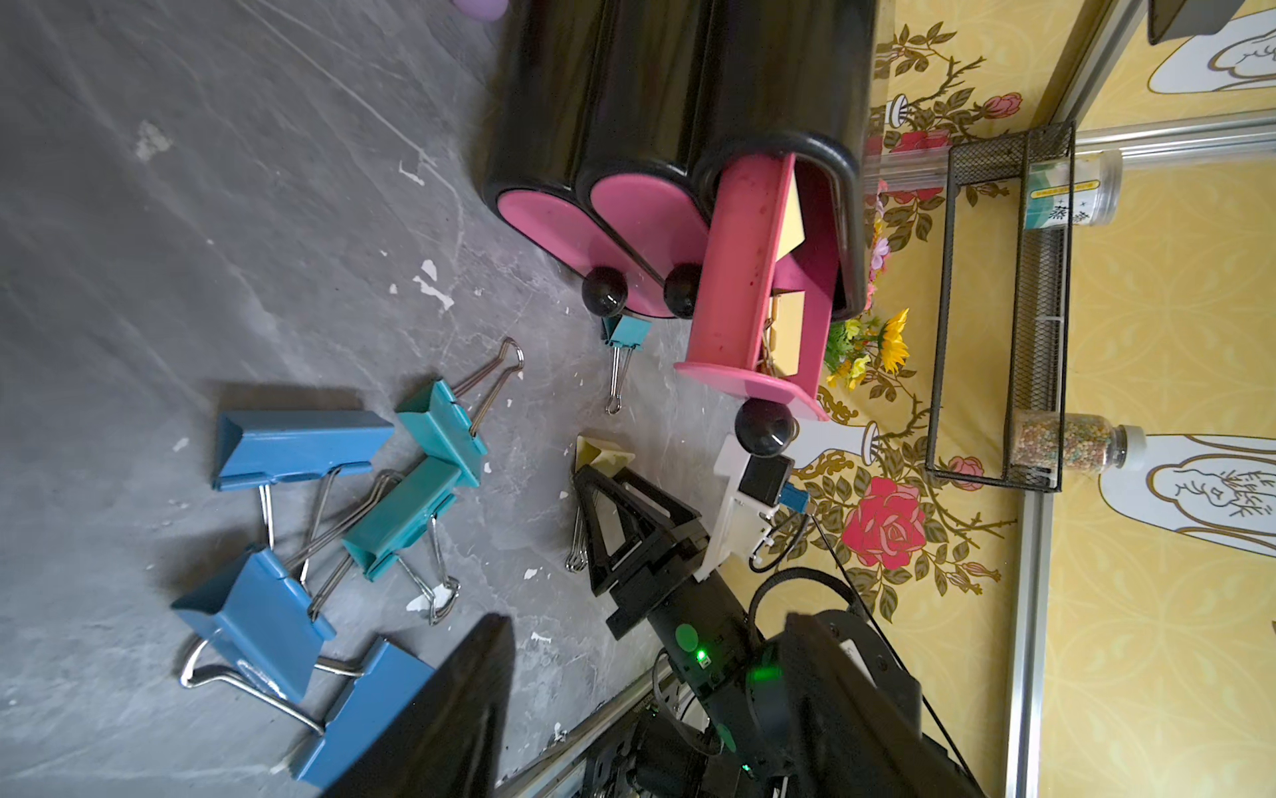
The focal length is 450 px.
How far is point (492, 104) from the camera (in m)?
0.239
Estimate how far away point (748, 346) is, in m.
0.154
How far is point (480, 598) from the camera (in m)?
0.264
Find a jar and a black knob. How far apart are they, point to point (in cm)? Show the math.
Jar: at (1100, 447), depth ≈ 49.1 cm
Black knob: at (764, 419), depth ≈ 22.6 cm
Difference in the image plane ≈ 44.9 cm
Depth difference = 49.1 − 22.6 = 26.5 cm
Distance = √(difference in the image plane² + depth difference²) = √(44.9² + 26.5²) = 52.1 cm
